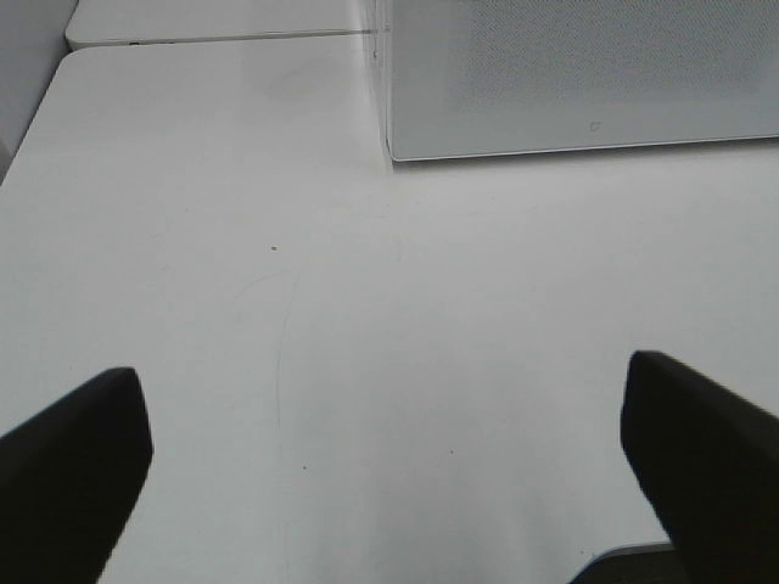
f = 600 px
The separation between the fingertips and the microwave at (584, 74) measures 44.2 centimeters.
